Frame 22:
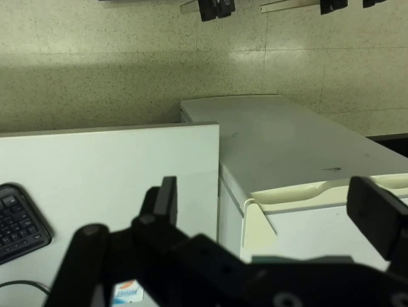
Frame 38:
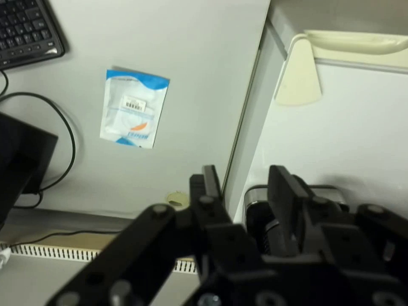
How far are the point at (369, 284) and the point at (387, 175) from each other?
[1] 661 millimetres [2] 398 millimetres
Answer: 1
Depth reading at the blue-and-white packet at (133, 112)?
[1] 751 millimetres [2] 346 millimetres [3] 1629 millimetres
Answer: 1
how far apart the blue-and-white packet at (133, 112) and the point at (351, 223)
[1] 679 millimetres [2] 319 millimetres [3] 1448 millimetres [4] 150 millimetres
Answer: 1
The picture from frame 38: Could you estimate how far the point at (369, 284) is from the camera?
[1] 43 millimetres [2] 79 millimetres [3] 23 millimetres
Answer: 2
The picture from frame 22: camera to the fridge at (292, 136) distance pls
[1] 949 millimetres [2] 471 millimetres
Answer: 1
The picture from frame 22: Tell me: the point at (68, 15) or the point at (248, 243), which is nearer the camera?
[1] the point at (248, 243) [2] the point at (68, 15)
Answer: 1
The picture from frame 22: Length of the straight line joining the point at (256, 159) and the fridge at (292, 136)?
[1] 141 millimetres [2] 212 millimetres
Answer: 2
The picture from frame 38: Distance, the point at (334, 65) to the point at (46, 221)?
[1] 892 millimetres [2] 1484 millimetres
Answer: 1
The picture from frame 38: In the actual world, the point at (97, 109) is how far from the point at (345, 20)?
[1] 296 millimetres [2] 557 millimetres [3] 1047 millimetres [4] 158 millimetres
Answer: 2
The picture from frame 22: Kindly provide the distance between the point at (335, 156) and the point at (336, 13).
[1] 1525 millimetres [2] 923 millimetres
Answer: 2
